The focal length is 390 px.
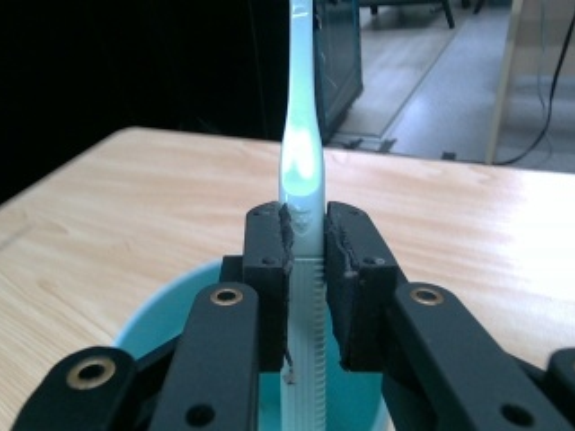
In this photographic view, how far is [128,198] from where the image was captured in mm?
390

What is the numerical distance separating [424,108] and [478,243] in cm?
169.9

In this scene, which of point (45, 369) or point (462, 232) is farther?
point (462, 232)

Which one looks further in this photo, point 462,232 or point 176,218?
point 176,218

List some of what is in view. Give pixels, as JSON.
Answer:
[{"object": "teal cup", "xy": [164, 315]}]

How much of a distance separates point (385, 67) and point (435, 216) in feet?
7.306

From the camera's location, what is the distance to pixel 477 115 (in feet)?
5.517

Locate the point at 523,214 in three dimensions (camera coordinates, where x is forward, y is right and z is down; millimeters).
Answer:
(283, 168, -1)

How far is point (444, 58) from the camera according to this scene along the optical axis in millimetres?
2259

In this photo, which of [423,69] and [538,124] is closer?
[538,124]

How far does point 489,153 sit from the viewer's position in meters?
1.389

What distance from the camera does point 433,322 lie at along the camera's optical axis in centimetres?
6.5

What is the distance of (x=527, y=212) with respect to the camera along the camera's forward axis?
0.283 meters

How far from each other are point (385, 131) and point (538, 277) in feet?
5.018

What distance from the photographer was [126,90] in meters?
1.194

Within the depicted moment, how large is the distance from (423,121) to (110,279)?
1.653m

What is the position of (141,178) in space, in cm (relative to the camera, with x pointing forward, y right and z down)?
(41.8, -15.9, -4.0)

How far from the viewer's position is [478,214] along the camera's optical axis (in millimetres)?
290
